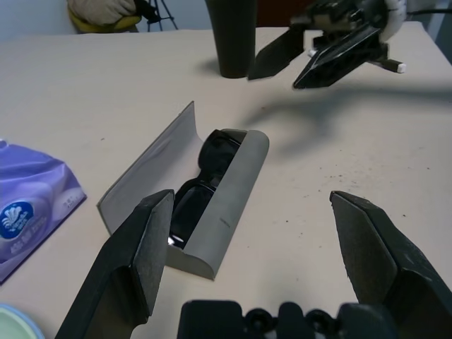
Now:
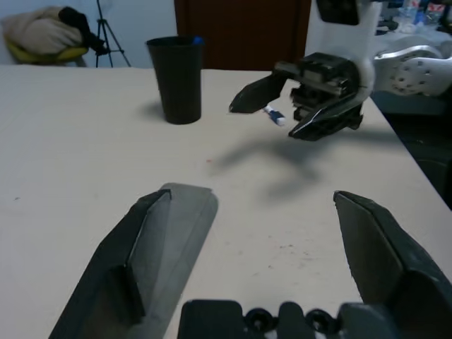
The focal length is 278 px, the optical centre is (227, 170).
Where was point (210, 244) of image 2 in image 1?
[264, 173]
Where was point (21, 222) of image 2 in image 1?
[107, 156]
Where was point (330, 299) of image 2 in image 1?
hidden
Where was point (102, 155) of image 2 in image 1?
[166, 105]
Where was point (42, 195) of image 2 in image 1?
[120, 136]
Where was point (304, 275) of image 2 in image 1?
hidden
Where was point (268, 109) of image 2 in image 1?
hidden
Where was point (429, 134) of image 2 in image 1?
out of view
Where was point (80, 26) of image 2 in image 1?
out of view
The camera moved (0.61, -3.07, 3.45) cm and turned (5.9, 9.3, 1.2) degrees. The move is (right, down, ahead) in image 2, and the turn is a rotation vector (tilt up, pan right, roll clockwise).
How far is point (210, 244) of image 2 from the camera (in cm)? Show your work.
Match in image 1: (264, 173)
Lens distortion: small
Without the rotation = (264, 173) rotated by (-5.9, -9.3, -1.2) degrees = (219, 201)
Shift in y = 201 - 244 = -43 px
Pixels from centre = 201 - 170 = 31 px
Depth = (focal length * move down - pixels from centre * move ahead) / shift = (278 * (-3.07) - 31 * 3.45) / (-43) = (-853.46 - 106.95) / (-43) = -960.41 / (-43) = 22.3 cm
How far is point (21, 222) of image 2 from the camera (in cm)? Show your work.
Match in image 1: (107, 156)
Lens distortion: too large to triangulate
Depth: about 25.5 cm
